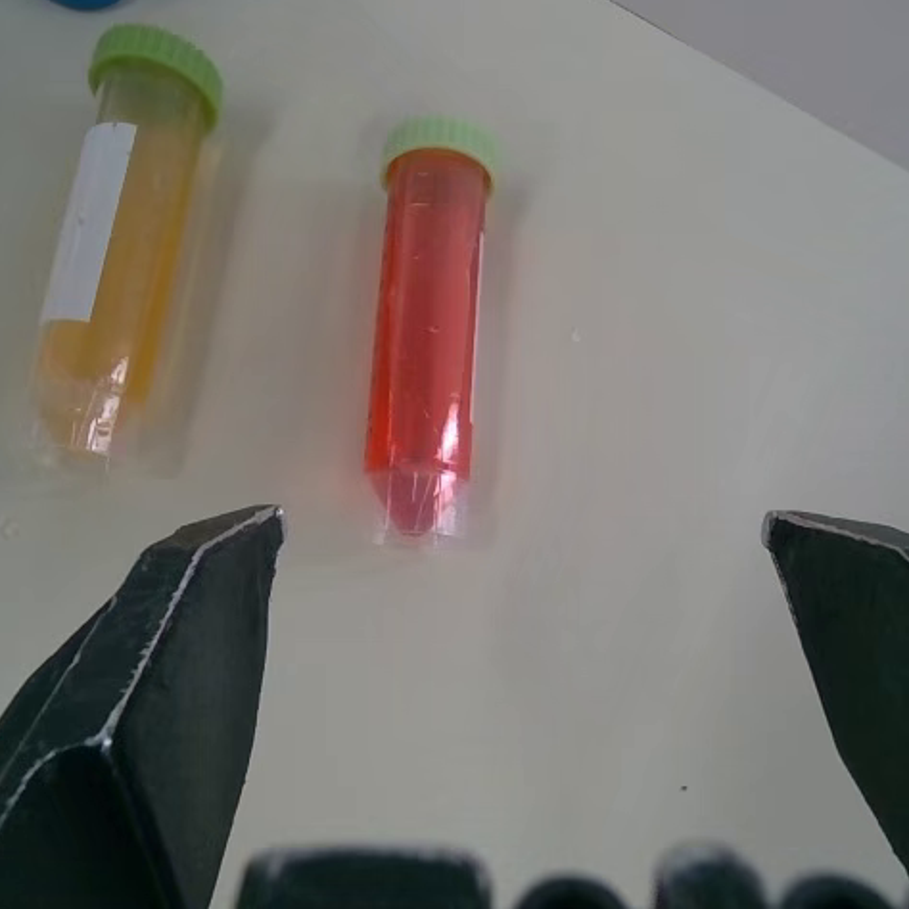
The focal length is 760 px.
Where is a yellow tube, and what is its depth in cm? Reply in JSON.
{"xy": [123, 244], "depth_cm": 19.9}
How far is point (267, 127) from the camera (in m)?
0.246
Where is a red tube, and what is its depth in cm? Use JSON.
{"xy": [426, 344], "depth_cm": 20.9}
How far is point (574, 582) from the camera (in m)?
0.222
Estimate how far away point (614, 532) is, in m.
0.229
